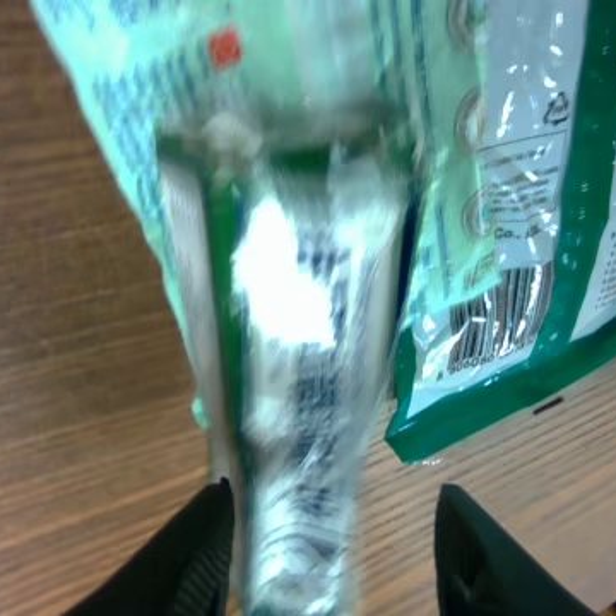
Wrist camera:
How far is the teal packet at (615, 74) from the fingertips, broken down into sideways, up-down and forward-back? Right: 7.7 centimeters, then up: 6.6 centimeters, then forward: 9.3 centimeters
